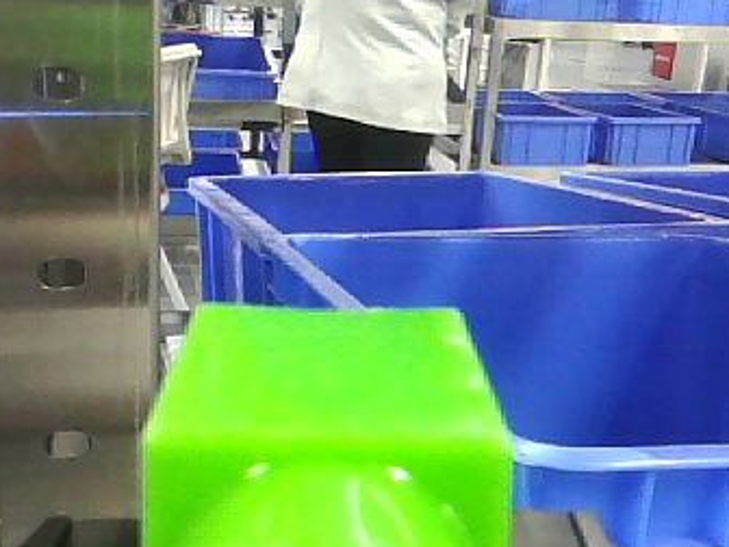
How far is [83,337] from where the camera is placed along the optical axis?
27.3cm

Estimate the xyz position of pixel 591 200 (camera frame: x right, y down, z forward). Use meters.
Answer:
(0.197, -0.063, 0.954)

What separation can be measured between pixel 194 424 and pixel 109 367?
0.638 ft

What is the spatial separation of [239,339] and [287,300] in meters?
0.484

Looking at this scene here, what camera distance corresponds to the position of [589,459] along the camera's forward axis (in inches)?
11.58

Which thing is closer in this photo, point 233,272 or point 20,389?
point 20,389

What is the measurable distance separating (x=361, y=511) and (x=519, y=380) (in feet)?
2.119

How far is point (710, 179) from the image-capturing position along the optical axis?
1.230 meters

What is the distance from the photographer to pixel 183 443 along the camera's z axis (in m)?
0.089

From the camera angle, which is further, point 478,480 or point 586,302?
point 586,302

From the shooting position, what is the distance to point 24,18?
9.73 inches

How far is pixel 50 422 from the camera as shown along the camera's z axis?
0.277 m

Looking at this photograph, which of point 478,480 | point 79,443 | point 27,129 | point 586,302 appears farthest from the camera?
point 586,302

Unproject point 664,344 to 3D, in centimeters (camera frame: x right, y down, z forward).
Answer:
(20.3, 4.8, 74.5)

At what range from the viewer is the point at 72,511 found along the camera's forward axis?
285mm

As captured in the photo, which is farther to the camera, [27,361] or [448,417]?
[27,361]

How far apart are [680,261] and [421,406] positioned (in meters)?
0.674

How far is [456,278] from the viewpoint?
699 mm

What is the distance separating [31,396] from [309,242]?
1.326 feet

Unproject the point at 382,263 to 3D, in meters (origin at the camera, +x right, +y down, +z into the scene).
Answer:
(0.012, -0.006, 0.686)

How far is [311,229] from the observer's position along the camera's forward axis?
109.9 cm

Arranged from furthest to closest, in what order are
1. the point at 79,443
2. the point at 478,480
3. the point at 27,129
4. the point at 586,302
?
the point at 586,302 → the point at 79,443 → the point at 27,129 → the point at 478,480
